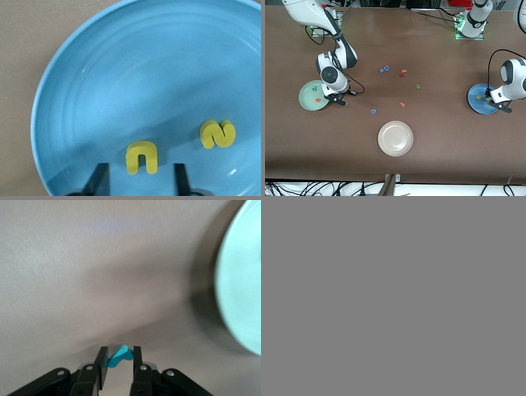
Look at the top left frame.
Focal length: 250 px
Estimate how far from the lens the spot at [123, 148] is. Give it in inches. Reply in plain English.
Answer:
The spot at [123, 148] has a depth from the camera of 7.4 inches.
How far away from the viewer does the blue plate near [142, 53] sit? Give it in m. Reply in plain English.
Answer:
In this image, the depth of the blue plate near [142, 53] is roughly 0.165 meters.
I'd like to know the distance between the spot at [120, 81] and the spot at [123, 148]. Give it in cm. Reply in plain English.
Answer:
distance from the spot at [120, 81] to the spot at [123, 148] is roughly 5.2 centimeters
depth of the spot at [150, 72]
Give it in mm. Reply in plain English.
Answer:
The spot at [150, 72] is at a depth of 169 millimeters.
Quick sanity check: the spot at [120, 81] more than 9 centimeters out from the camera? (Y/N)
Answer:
Y
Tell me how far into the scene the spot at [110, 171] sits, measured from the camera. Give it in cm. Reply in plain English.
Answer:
The spot at [110, 171] is at a depth of 19.4 centimeters.
